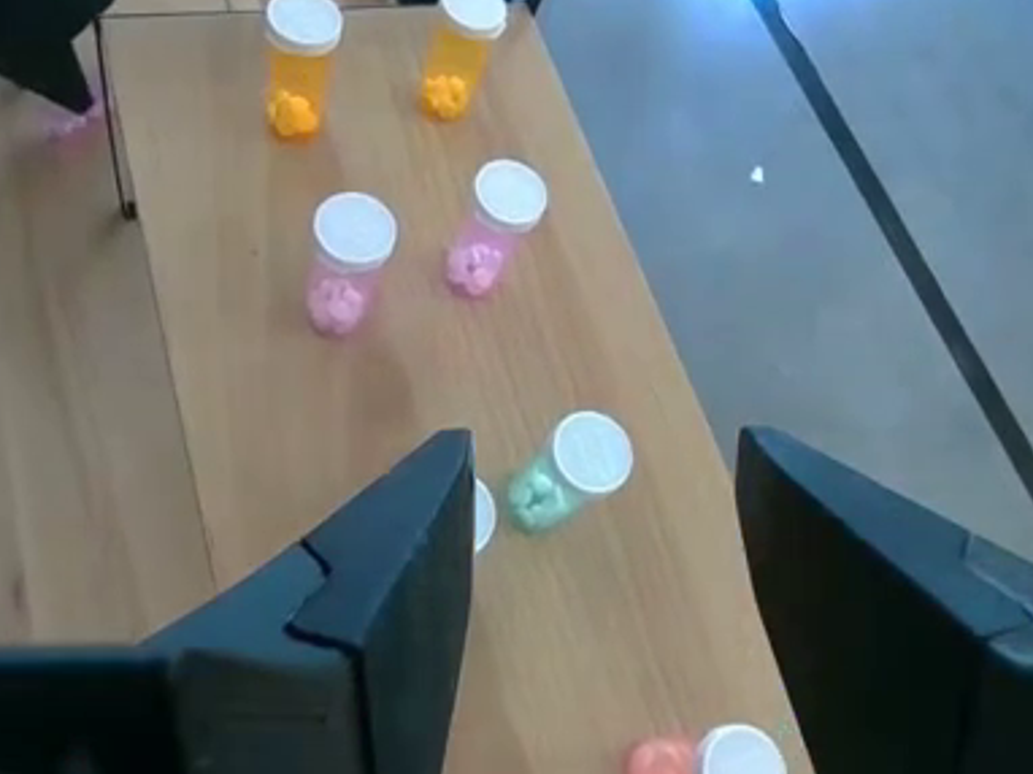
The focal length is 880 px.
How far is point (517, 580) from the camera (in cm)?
31.1
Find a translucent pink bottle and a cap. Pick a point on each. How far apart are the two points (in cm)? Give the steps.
Translucent pink bottle: pixel (509, 190), depth ≈ 30.8 cm
Cap: pixel (352, 217), depth ≈ 28.2 cm
Gap in the image plane ≈ 5.1 cm
Depth gap = 30.8 - 28.2 = 2.6 cm
Distance = √(gap in the image plane² + depth gap²) = √(5.1² + 2.6²) = 5.7 cm
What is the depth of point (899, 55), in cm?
226.1
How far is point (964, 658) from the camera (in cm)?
6.1
